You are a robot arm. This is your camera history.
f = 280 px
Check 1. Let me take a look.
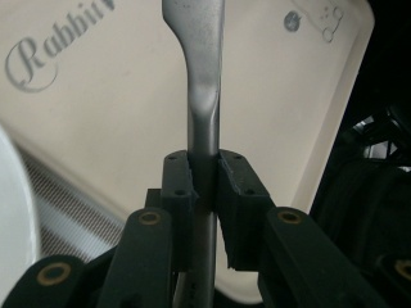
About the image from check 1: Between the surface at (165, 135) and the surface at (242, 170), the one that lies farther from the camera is the surface at (165, 135).
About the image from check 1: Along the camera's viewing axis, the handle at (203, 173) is nine centimetres out.
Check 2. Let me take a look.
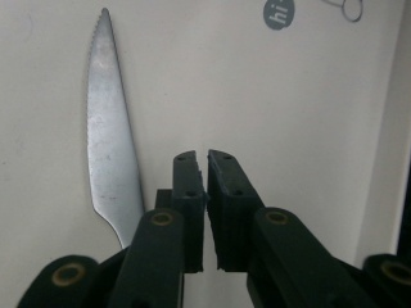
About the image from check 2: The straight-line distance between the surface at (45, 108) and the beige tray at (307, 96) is fourteen centimetres.
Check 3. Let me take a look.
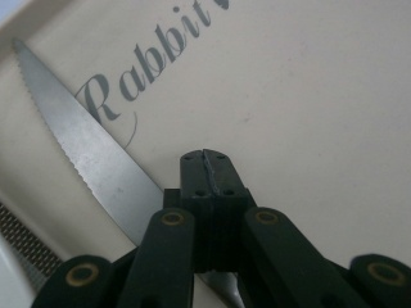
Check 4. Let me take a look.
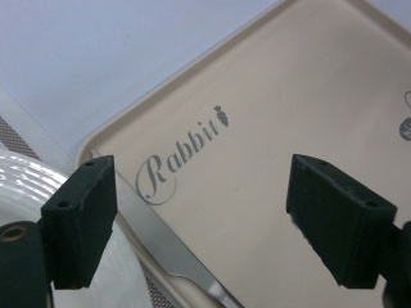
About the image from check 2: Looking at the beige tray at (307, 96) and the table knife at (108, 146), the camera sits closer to the table knife.
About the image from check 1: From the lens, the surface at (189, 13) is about nine centimetres away.
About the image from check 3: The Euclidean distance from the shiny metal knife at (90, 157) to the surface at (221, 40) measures eight centimetres.
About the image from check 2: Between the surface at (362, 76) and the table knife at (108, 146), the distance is fifteen centimetres.
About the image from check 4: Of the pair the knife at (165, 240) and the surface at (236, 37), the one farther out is the surface at (236, 37).
